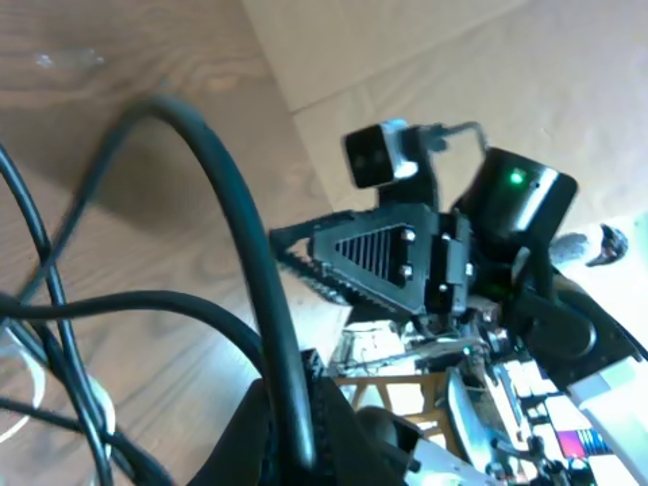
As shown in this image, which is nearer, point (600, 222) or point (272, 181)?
point (272, 181)

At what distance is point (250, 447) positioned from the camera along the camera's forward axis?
2.48 inches

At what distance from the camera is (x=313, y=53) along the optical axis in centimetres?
81.9

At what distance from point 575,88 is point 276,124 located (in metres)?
0.502

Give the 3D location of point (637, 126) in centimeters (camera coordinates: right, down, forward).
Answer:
(50.4, -18.8, 73.8)

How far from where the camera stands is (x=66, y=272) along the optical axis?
33.1 cm

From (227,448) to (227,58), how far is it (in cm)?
73.3

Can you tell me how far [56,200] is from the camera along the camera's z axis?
13.42 inches

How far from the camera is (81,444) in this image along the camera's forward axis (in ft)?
0.990

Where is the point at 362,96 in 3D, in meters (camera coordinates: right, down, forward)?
(0.070, -0.274, 0.829)

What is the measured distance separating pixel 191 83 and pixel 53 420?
45.0 cm

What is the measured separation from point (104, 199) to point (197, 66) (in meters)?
0.306

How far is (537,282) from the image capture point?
0.314 m

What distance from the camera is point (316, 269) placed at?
0.237 m

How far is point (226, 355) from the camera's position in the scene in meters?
0.478

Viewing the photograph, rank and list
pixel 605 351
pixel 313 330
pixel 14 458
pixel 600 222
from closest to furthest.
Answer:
pixel 14 458 → pixel 605 351 → pixel 313 330 → pixel 600 222

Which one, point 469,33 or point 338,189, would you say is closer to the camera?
point 469,33

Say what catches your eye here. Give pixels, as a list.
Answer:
- black cables [246,222]
